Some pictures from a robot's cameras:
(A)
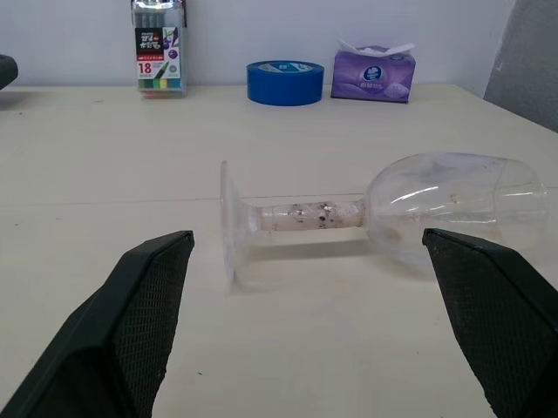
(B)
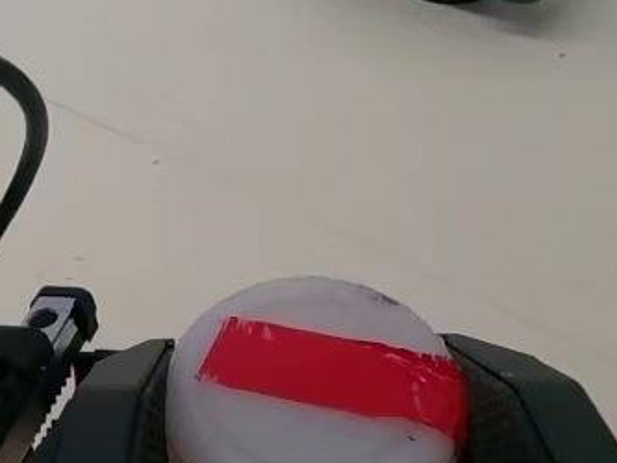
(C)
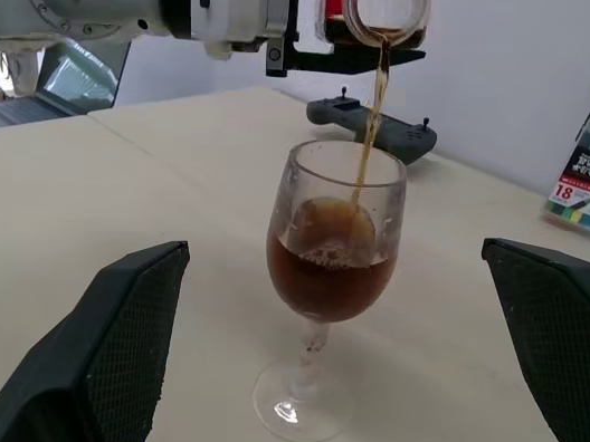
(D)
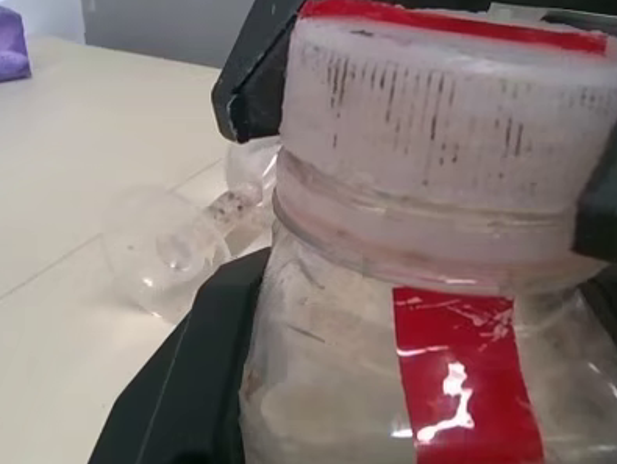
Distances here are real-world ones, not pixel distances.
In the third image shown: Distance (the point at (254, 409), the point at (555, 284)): 24.6 cm.
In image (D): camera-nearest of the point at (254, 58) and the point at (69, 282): The point at (254, 58).
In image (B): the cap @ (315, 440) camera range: 8.2 cm.
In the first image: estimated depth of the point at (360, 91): 53.5 cm.
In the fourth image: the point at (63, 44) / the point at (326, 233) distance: 80.5 cm.
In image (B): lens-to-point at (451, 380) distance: 8.8 cm.
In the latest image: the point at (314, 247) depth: 6.7 cm.
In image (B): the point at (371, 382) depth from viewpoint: 8.7 cm.
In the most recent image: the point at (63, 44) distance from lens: 77.6 cm.
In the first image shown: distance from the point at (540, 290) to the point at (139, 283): 7.8 cm.
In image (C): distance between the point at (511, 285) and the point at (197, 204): 43.6 cm.
